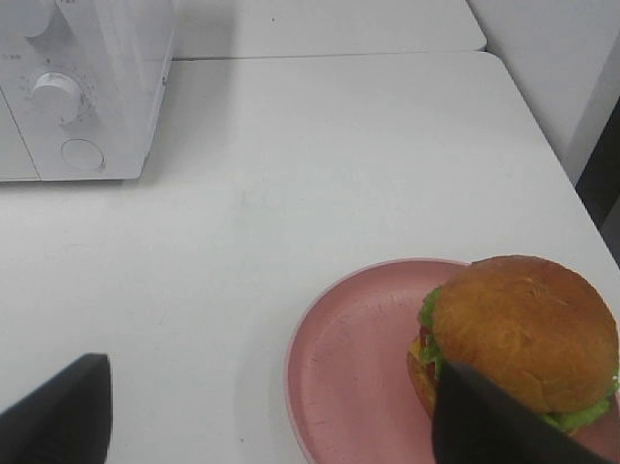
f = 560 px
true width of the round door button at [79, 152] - 3.6 cm
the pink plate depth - 36.6 cm
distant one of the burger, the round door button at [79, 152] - the round door button
